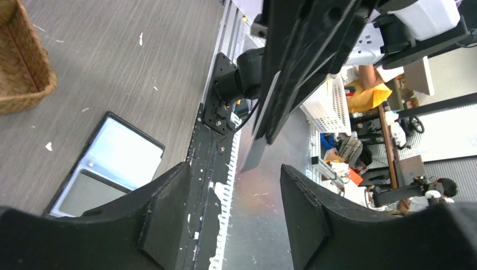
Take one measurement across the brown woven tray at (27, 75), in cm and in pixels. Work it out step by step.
Physical span ≈ 9.4 cm
Edge pixels: (28, 17), (28, 108)
Apparent span = 108 − 17 = 91 px
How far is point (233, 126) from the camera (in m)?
0.56
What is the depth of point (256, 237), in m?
0.54
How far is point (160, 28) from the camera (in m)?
0.46
